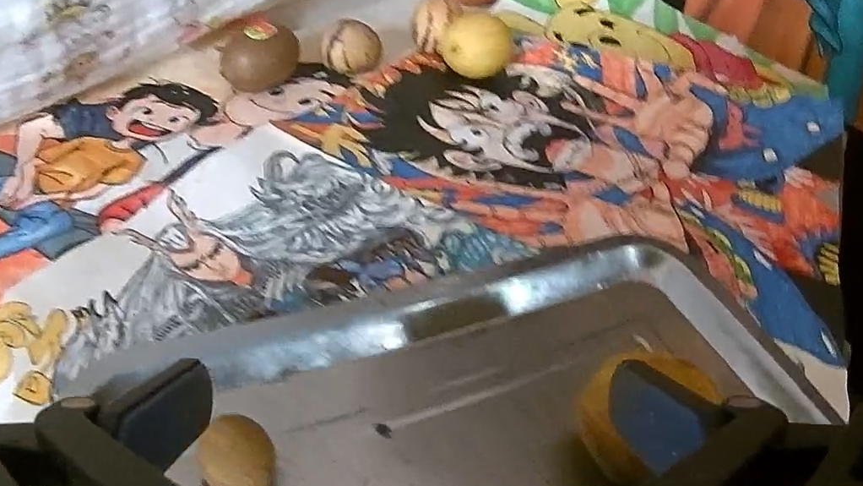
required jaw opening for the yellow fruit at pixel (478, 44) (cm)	5.6
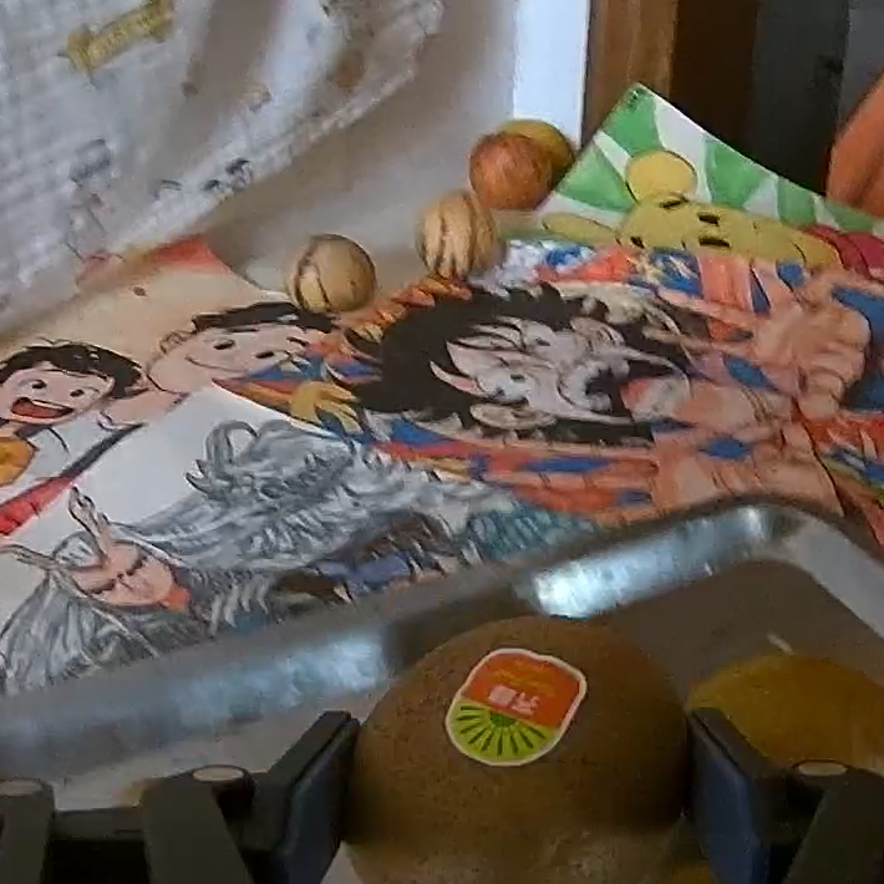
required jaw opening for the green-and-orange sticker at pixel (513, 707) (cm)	1.7
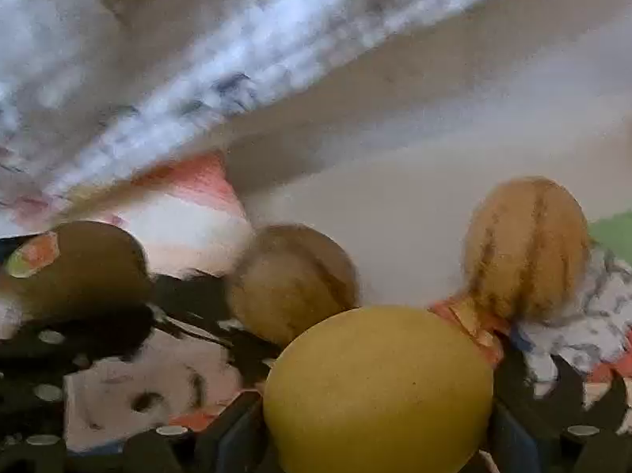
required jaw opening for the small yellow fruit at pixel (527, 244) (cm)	4.7
